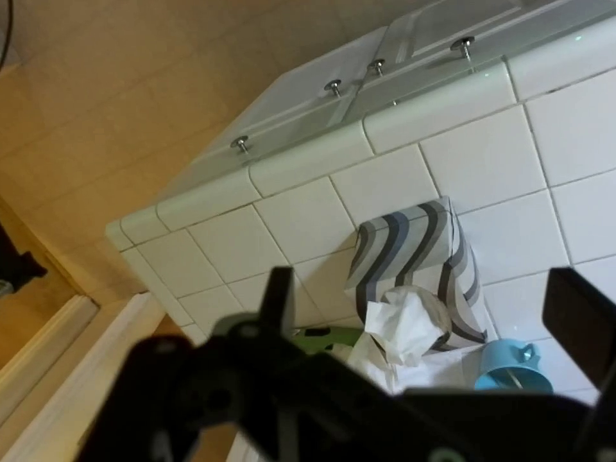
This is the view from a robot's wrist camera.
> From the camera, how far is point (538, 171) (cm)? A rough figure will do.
50 cm
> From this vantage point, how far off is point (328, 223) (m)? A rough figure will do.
0.60 m
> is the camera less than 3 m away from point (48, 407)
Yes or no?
yes
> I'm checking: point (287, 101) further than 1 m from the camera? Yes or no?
no
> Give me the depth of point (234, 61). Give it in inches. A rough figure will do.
56 in
